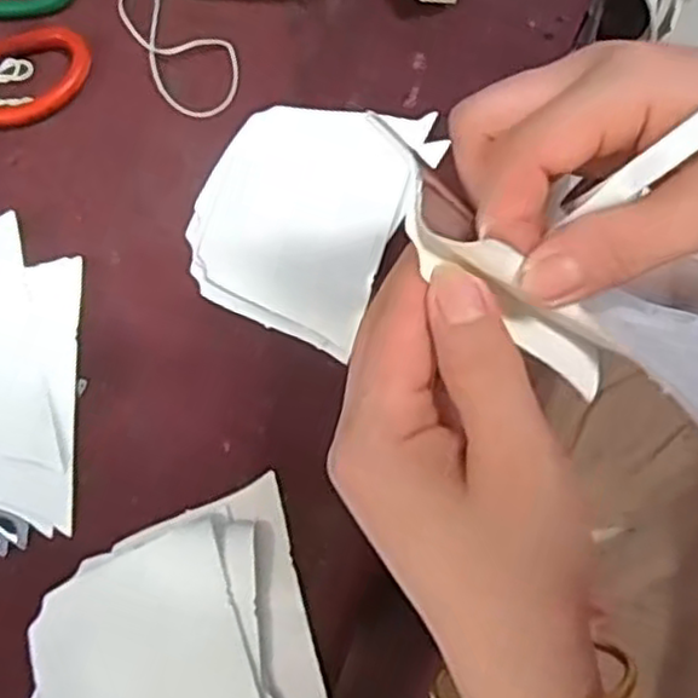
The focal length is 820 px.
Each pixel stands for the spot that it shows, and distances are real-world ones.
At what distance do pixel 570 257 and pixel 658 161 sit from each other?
3.5 centimetres

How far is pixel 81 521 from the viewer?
0.36 meters

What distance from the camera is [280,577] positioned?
1.197 ft

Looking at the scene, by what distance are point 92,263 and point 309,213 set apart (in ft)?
0.36

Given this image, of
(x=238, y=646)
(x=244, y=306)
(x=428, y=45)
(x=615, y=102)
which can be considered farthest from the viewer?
(x=428, y=45)

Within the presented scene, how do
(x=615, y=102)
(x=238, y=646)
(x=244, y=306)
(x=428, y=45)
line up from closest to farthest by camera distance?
(x=615, y=102), (x=238, y=646), (x=244, y=306), (x=428, y=45)

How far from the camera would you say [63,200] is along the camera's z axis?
0.40m

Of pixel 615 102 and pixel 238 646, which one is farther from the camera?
pixel 238 646

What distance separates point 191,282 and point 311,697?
189 millimetres

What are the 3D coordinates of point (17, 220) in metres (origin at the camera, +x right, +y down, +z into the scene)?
(-0.162, -0.063, 0.381)

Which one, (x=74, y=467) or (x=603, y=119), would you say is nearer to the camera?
(x=603, y=119)

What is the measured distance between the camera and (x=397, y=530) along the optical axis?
9.19 inches

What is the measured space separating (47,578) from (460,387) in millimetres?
222

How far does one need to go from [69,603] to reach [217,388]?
0.11 metres

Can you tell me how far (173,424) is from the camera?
0.38 metres

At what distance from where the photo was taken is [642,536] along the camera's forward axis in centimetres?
42.5

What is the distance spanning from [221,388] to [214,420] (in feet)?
0.05

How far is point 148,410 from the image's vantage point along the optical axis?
0.38 meters

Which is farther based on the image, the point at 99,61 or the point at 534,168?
the point at 99,61

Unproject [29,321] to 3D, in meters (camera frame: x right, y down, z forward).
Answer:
(-0.152, -0.013, 0.375)

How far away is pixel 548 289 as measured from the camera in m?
0.24

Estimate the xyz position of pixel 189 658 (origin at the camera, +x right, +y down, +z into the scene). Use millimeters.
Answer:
(-67, 125, 344)

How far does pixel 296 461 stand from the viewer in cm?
37.8
